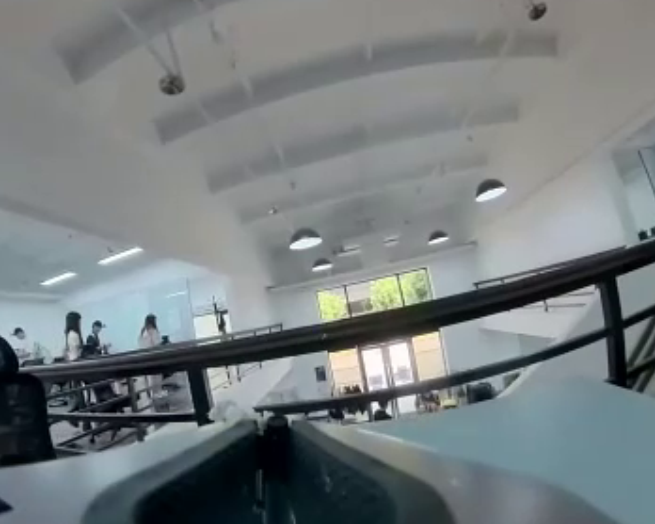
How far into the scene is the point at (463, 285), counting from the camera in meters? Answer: Around 6.57 metres.
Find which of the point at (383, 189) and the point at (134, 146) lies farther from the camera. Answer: The point at (383, 189).
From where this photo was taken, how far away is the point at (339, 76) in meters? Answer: Around 3.32 metres.
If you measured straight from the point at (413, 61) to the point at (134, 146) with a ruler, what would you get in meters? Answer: Around 3.66 metres.
